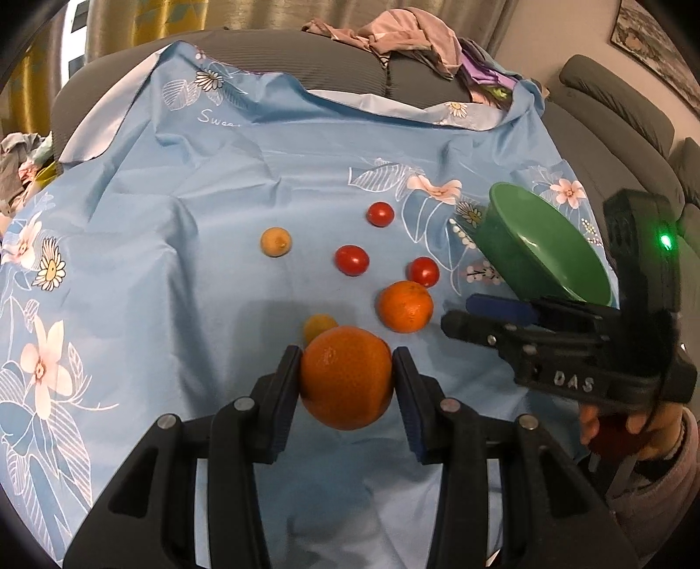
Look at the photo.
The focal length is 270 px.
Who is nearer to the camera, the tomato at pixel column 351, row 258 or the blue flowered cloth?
blue flowered cloth
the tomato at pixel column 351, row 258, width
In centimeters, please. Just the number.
3.0
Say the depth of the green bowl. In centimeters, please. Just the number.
19.3
